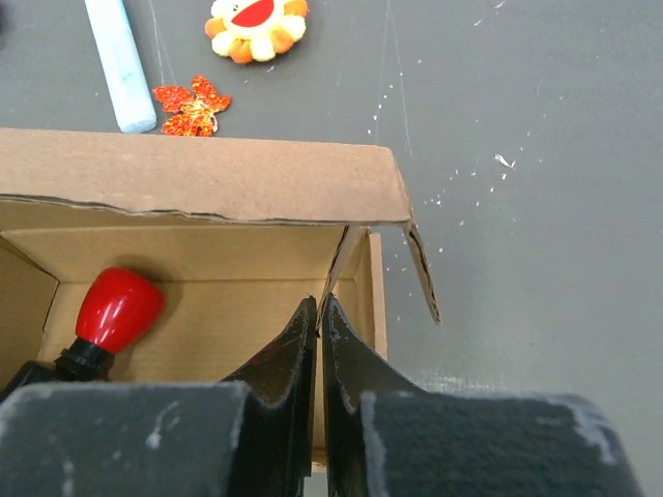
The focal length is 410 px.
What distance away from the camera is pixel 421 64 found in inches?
10.48

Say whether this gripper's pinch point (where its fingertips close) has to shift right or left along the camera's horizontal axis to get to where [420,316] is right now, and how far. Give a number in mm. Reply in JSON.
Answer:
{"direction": "right", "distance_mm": 51}

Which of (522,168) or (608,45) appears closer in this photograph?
(522,168)

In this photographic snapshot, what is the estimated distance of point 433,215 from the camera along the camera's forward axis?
0.235 m

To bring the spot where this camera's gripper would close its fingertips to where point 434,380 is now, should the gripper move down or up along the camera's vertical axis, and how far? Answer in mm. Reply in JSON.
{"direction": "down", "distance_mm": 46}

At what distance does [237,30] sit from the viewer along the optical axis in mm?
257

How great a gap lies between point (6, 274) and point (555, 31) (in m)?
0.353

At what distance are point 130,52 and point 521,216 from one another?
0.264m

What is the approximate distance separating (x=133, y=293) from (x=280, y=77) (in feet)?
0.543

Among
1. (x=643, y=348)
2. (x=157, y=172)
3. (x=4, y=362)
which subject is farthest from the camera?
(x=643, y=348)

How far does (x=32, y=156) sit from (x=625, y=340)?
26.6 cm

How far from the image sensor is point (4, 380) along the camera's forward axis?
0.190m

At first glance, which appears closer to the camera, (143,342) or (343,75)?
(143,342)

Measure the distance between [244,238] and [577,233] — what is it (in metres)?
0.185

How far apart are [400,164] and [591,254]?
11.9 cm

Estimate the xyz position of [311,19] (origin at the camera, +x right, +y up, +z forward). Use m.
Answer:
(-0.014, 0.162, 0.280)

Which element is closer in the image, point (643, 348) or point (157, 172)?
point (157, 172)

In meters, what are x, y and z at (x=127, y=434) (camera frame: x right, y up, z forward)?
(-0.016, -0.014, 0.031)

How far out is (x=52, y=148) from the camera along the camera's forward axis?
10.8cm

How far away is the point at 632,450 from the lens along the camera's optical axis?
0.197 metres

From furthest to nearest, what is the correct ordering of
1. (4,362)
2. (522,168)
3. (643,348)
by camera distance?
(522,168) → (643,348) → (4,362)

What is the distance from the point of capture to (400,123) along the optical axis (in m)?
0.254

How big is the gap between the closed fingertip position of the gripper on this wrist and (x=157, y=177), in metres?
0.073

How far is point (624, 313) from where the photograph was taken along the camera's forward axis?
21.6 centimetres

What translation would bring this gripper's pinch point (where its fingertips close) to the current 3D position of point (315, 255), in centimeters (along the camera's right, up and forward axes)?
(-0.4, 1.9, 4.9)

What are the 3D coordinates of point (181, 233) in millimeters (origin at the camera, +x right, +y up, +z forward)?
(-68, 8, 185)

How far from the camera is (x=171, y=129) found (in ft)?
0.820
